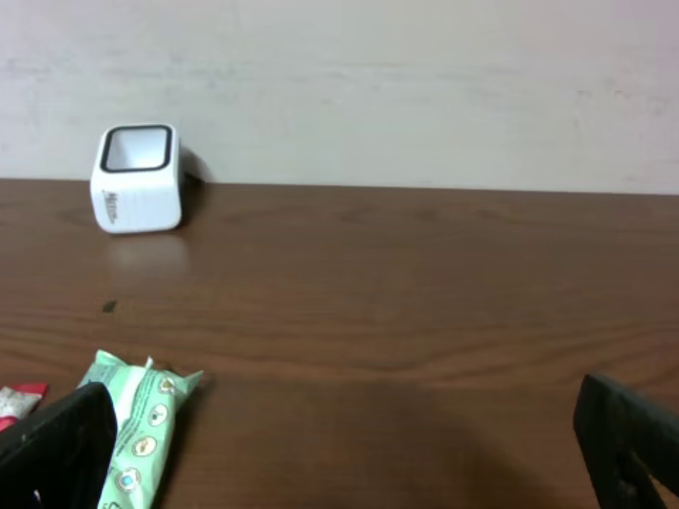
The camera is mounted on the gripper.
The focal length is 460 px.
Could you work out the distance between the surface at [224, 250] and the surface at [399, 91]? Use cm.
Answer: 28.6 centimetres
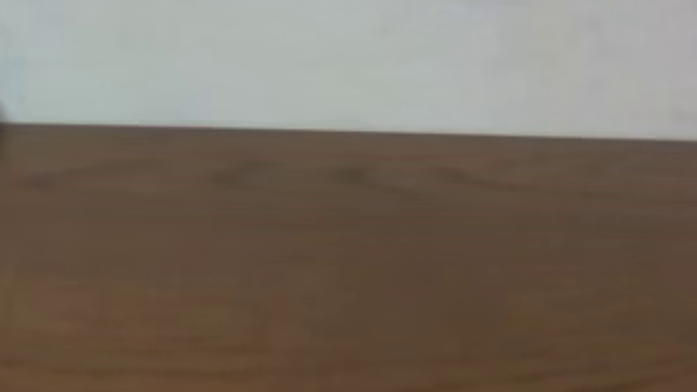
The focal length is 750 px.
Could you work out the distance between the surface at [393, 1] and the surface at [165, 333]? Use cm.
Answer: 31.2 centimetres
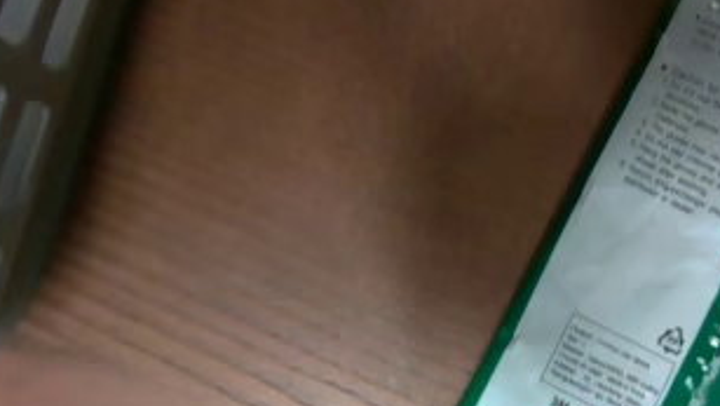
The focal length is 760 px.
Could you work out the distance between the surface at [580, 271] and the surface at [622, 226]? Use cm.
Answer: 1.8 centimetres
